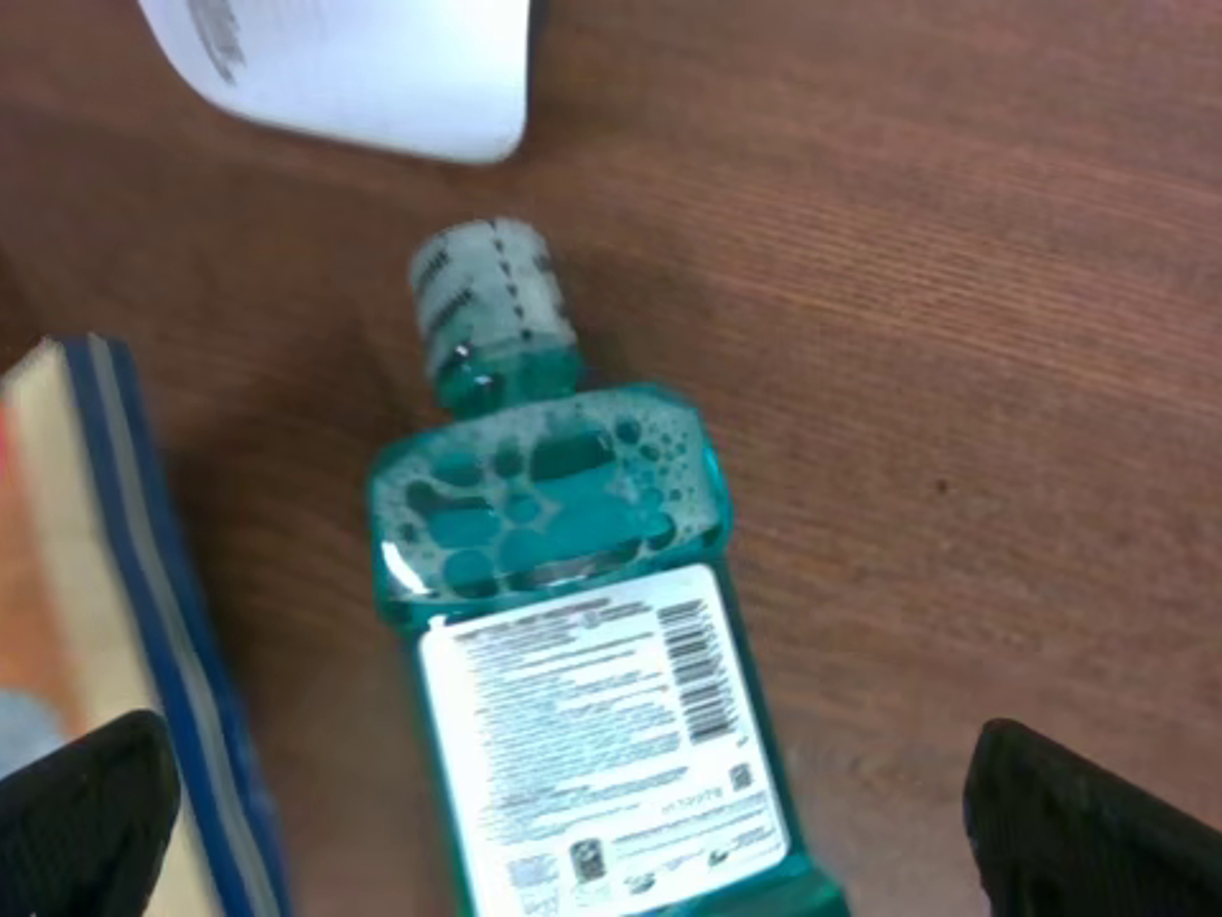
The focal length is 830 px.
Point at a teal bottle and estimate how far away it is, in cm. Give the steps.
Position in the image: (551, 508)
Edge pixels: (404, 641), (725, 549)
Apparent size = √((725 - 404)² + (641 - 549)²) = 334 px
Physical size ≈ 6.4 cm
Depth = focal length × physical size / apparent size = 830 × 6.4 / 334 = 15.9 cm
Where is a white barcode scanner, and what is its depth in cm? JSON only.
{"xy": [398, 75], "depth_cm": 18.4}
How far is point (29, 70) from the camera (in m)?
0.221
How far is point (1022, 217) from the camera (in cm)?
21.3
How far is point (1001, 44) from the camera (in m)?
0.225
